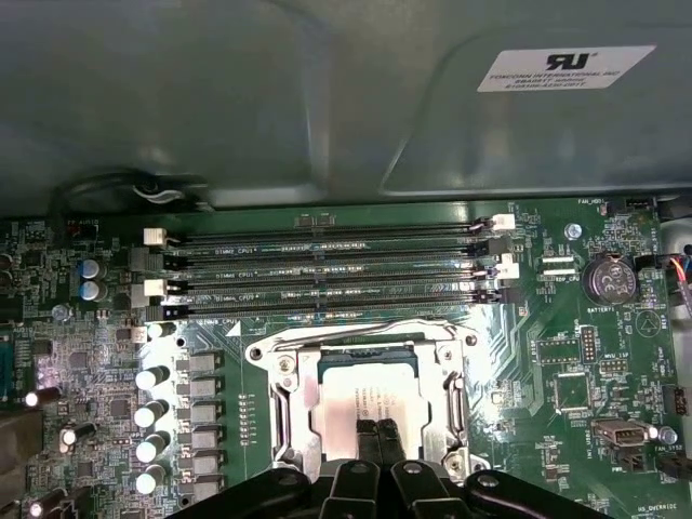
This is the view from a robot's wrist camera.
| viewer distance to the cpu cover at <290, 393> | 0.18 m. |
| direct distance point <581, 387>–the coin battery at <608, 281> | 0.05 m. |
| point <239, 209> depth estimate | 0.19 m. |
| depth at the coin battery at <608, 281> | 0.19 m. |
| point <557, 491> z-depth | 0.19 m. |
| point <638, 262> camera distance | 0.20 m. |
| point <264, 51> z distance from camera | 0.08 m. |
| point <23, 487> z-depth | 0.17 m. |
